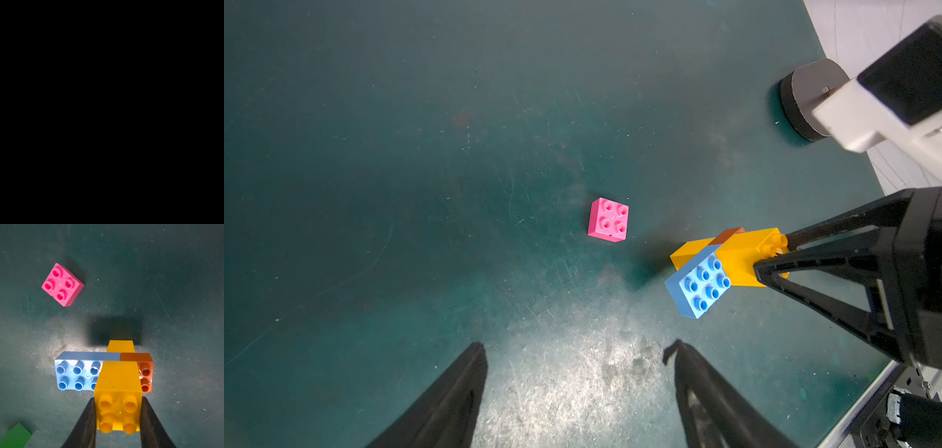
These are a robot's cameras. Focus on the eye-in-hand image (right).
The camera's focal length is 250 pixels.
Question: How far ahead of your fingertips is the pink square studded plastic brick @ (x=608, y=218), counting only the way the gripper faces? I need it in metres. Number only.
Answer: 0.142

Question: Find the left/right offset of the pink square studded plastic brick @ (x=608, y=218) relative to the tips of the gripper. I need it in metres. Number only. Count right as positive.
Answer: 0.026

